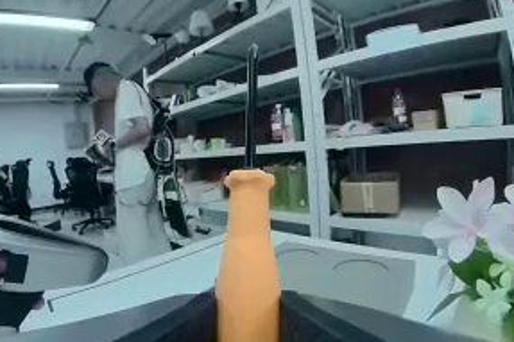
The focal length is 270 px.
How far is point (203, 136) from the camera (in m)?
3.052
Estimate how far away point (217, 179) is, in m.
2.323
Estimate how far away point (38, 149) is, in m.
4.684
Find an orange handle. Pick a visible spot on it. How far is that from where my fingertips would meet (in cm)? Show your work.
Where the fingertips would meet: pixel (230, 290), depth ≈ 10.7 cm
Orange handle: pixel (248, 278), depth ≈ 10.3 cm
Forward = object depth - fingertip depth = 10.3 - 10.7 = -0.4 cm
Right of the fingertips ≈ 0.7 cm
Down from the fingertips ≈ -0.7 cm
Distance = √(forward² + right² + down²) = √((-0.4)² + 0.7² + (-0.7)²) = 1.1 cm
